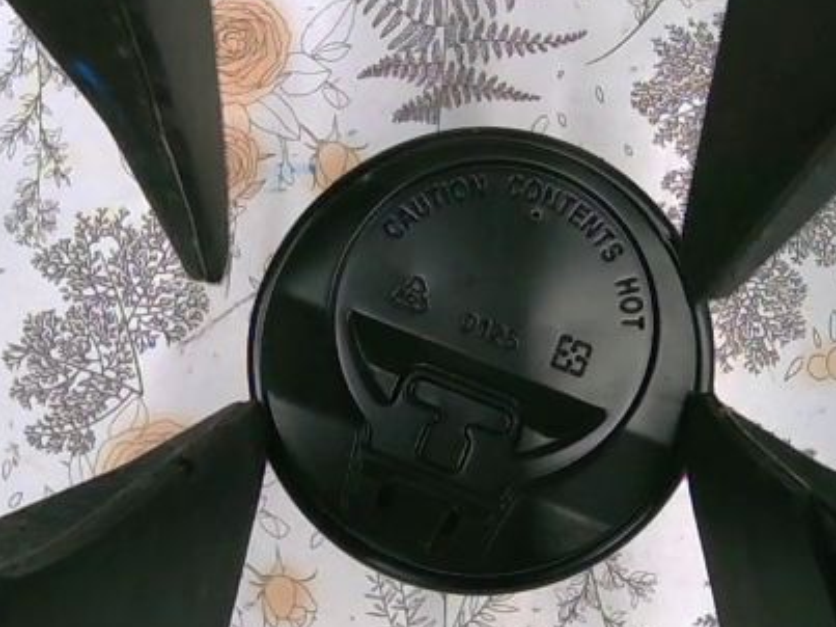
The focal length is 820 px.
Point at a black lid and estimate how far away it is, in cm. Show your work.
Position in the image: (478, 339)
Edge pixels: (421, 140), (538, 584)
Span in pixels = sqrt((538 - 421)^2 + (584 - 140)^2) = 459 px
Actual span: about 8.2 cm
Depth = focal length * actual span / span in pixels = 820 * 8.2 / 459 = 14.6 cm
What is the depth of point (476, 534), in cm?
14.0
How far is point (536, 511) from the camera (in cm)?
14.1
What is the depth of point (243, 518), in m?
0.136
